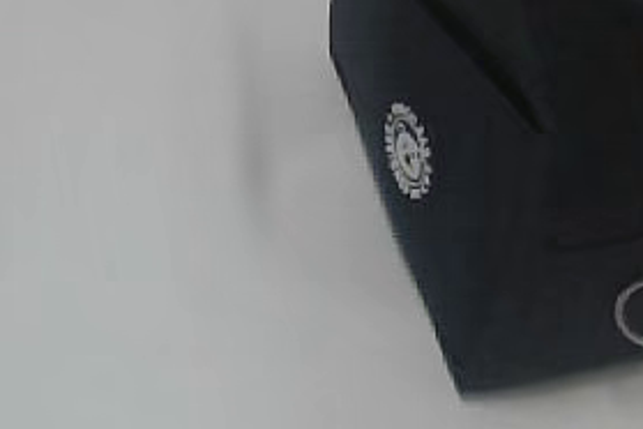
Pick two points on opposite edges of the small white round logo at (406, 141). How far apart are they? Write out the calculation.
True span ≈ 3.4 cm
Endpoints: (401, 106), (415, 199)
Span in the image = √((415 − 401)² + (199 − 106)²) = 94 px
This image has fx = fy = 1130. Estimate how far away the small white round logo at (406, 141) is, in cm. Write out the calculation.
Distance from the camera = focal length × true span ÷ span in the image = 1130 × 3.4 ÷ 94 = 40.9 cm
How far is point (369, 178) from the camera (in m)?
0.491
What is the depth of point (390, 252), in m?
0.466
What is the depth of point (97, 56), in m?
0.543
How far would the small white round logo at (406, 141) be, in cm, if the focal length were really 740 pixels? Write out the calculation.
Distance from the camera = focal length × true span ÷ span in the image = 740 × 3.4 ÷ 94 = 26.8 cm
